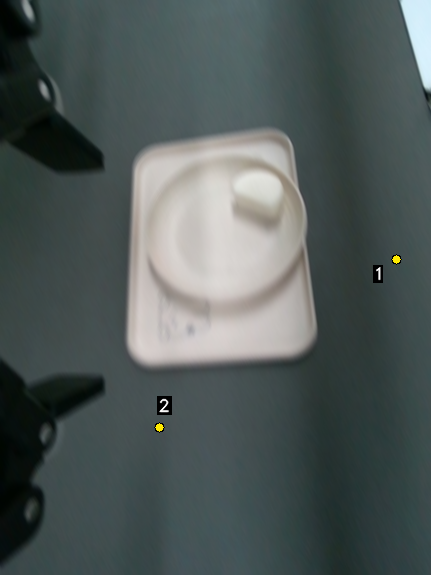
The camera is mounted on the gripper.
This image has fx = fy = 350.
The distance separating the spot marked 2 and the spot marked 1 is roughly 33 centimeters.
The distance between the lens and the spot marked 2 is 39 centimeters.
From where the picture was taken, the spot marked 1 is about 40 centimeters away.
